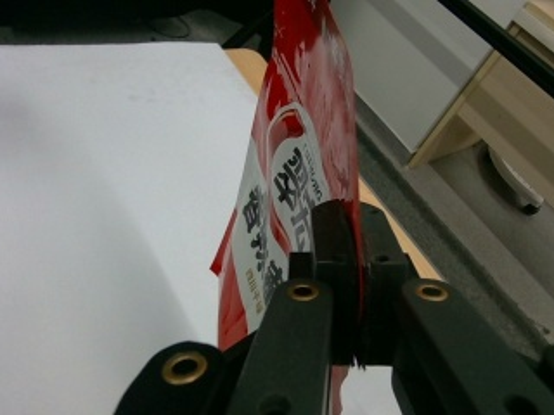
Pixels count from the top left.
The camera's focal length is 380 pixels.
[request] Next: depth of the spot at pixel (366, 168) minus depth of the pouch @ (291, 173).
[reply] 139.5cm
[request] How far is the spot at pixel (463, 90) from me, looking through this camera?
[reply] 131.5cm
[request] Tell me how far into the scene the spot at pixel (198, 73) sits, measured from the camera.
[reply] 59.5cm
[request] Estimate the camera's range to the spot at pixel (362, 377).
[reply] 36.9cm
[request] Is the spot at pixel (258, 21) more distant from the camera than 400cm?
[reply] No
